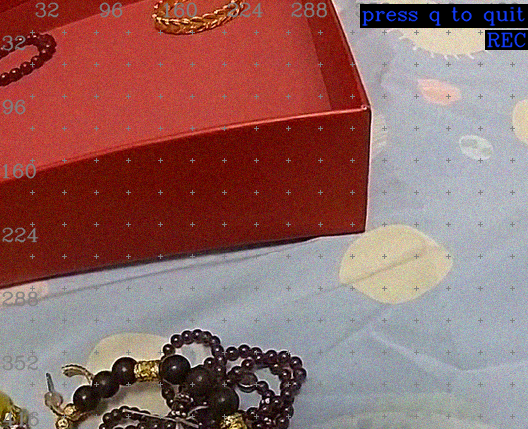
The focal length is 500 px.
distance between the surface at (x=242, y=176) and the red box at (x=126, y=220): 39 mm
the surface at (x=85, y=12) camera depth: 325 mm
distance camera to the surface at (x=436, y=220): 160 mm
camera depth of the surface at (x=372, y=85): 208 mm
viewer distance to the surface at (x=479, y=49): 228 mm
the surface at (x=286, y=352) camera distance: 134 mm
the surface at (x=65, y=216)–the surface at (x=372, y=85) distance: 136 mm
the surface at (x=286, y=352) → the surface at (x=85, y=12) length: 299 mm
